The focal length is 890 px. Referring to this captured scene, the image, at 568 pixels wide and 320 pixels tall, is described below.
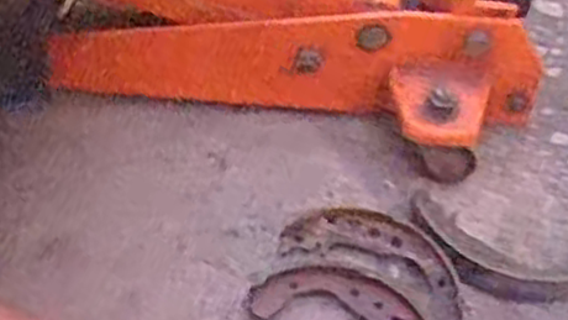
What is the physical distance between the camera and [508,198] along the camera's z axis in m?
0.887

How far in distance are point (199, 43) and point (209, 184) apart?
0.146 metres

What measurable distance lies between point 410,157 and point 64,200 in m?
0.327

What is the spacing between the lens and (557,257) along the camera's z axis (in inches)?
32.95

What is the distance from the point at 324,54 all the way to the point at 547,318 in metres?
0.315

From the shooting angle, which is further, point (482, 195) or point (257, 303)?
point (482, 195)

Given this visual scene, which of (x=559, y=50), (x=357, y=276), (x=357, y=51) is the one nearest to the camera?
(x=357, y=276)

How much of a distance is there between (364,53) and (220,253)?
23.6 centimetres

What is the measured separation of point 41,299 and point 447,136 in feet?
1.306

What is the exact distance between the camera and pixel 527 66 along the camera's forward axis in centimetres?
88.2

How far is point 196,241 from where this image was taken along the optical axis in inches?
33.37

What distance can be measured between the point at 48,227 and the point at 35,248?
2.3 centimetres

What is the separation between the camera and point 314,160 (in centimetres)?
90.5

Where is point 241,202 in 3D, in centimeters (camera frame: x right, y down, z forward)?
(-4.2, 4.1, 88.1)

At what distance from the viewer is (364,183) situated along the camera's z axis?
89.2 cm

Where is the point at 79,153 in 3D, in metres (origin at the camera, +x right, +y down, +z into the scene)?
(-0.194, -0.006, 0.837)

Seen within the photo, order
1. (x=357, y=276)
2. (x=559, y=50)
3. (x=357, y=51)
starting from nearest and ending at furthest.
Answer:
(x=357, y=276)
(x=357, y=51)
(x=559, y=50)

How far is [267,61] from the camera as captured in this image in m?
0.904

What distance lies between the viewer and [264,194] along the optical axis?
88.6cm

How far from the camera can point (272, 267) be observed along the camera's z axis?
32.66 inches

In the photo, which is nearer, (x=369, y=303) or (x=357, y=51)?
(x=369, y=303)

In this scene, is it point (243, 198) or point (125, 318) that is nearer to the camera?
point (125, 318)

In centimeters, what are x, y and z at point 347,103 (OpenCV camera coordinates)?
(6.5, -5.8, 92.4)
